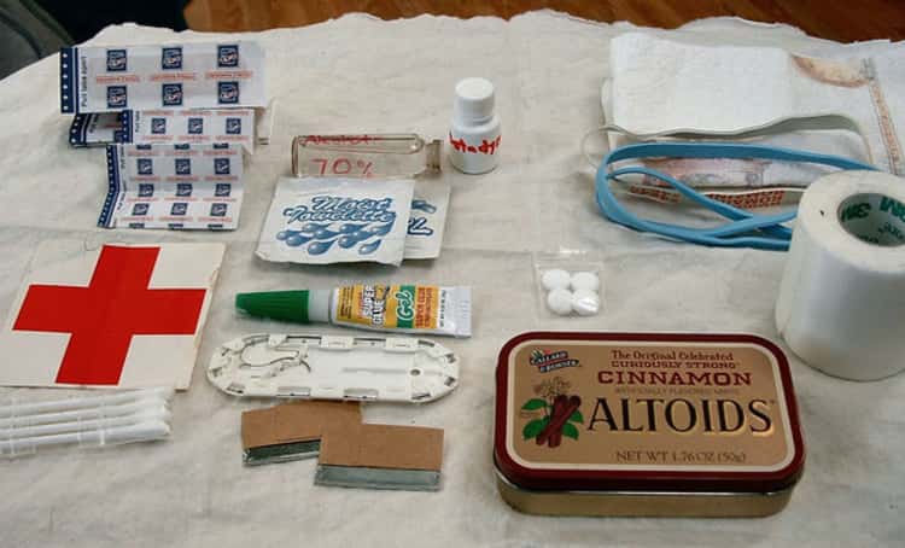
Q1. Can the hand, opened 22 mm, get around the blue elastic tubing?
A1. Nope.

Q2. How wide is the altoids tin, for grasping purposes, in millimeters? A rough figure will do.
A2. 55

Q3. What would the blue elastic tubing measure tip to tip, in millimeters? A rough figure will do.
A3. 102

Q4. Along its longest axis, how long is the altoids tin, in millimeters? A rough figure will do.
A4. 94

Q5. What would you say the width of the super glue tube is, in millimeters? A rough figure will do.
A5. 15

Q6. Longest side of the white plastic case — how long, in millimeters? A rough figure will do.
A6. 82

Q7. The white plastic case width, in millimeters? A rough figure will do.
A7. 20

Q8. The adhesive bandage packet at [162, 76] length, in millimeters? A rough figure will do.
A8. 79

